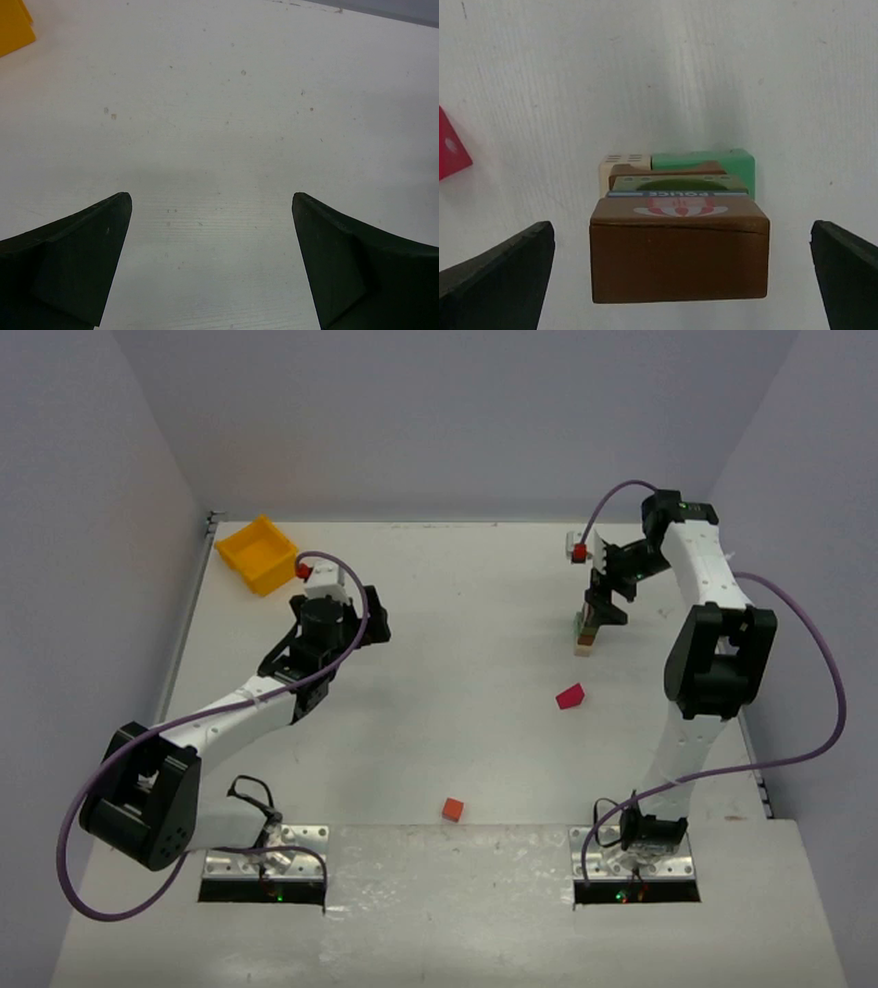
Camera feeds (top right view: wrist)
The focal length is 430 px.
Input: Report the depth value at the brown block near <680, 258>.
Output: 13.6 cm
